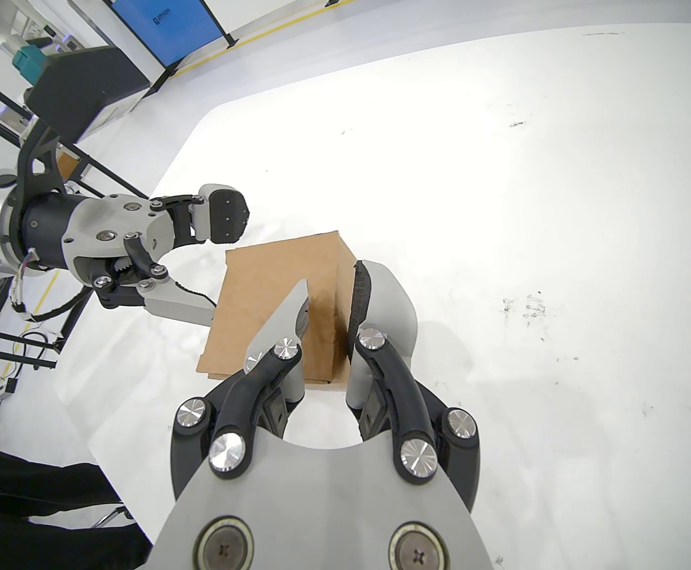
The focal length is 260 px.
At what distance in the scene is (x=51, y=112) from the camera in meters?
0.13

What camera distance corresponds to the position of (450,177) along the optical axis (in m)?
0.22

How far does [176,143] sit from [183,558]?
8.723 ft

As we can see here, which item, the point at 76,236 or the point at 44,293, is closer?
the point at 76,236

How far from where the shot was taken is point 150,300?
0.16 m

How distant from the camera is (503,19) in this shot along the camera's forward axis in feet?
3.77

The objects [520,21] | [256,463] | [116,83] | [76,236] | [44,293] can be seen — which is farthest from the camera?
[44,293]

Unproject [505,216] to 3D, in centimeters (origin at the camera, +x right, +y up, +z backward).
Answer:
(14.0, 5.0, -18.4)

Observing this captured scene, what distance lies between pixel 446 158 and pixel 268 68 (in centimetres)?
244.9

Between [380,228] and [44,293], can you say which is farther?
[44,293]

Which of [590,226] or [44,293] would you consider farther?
[44,293]

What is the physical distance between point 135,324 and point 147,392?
0.11 metres

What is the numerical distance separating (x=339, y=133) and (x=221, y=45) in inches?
142.02

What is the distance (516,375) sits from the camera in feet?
0.48

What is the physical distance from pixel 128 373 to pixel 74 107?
0.29 m

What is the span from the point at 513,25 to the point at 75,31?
13.086ft

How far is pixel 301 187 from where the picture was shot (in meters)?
0.30

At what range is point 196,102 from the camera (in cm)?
233.2

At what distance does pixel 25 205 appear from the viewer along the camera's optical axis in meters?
0.17

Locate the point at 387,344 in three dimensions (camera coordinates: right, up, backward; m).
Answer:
(0.022, -0.020, -0.084)

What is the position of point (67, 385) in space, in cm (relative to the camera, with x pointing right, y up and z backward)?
(-36.6, -14.8, -37.6)

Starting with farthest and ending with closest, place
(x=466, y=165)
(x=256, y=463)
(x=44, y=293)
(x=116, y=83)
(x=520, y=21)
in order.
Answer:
(x=44, y=293) → (x=520, y=21) → (x=466, y=165) → (x=116, y=83) → (x=256, y=463)

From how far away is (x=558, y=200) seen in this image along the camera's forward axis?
170 millimetres
